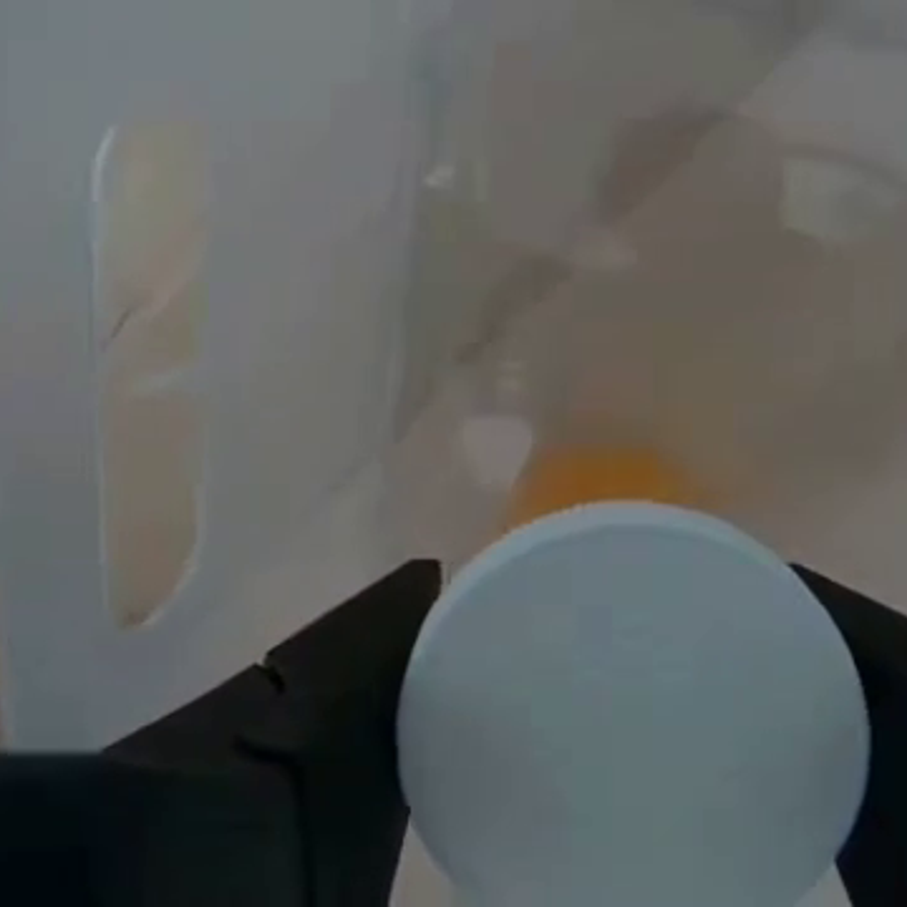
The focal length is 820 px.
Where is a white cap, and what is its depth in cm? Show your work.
Position in the image: (636, 714)
Opposite edges: (401, 705), (862, 705)
Apparent span = 862 − 401 = 461 px
True span ≈ 4.1 cm
Distance from the camera = focal length × true span ÷ apparent span = 820 × 4.1 ÷ 461 = 7.3 cm
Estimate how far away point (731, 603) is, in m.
0.072
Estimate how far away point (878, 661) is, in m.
0.076
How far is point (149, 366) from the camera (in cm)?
15.9
